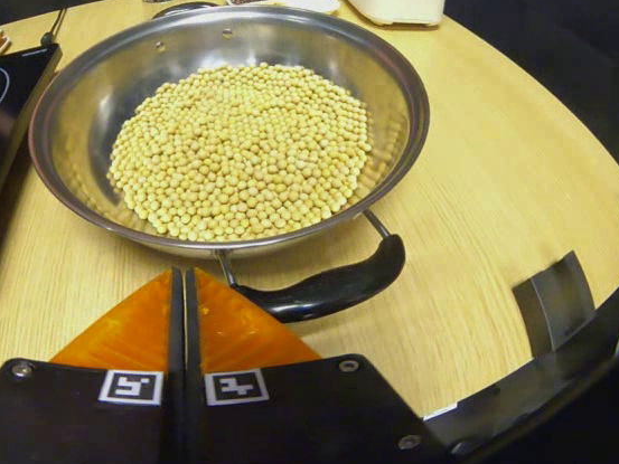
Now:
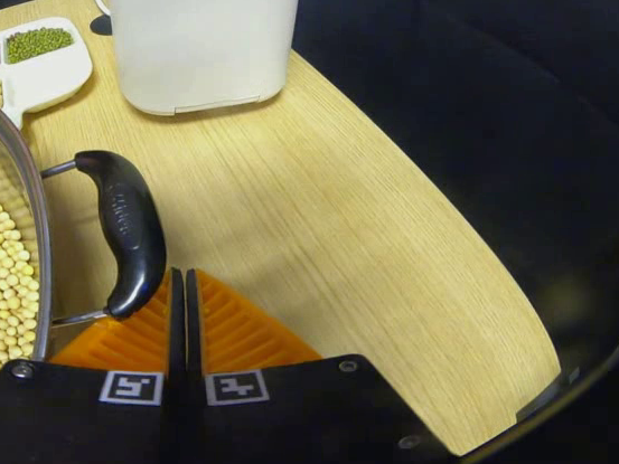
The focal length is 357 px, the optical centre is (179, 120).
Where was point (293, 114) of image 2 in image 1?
[452, 38]
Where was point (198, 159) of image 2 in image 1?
[402, 40]
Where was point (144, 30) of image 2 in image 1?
out of view
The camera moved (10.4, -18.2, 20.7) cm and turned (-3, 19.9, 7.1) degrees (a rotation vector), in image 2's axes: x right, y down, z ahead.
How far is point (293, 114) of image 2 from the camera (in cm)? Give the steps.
In image 1: (452, 38)
Lens distortion: too large to triangulate
Depth by eye ~ 24.1 cm
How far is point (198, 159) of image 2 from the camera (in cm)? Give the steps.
In image 1: (402, 40)
Lens distortion: too large to triangulate
Depth by eye ~ 21.6 cm
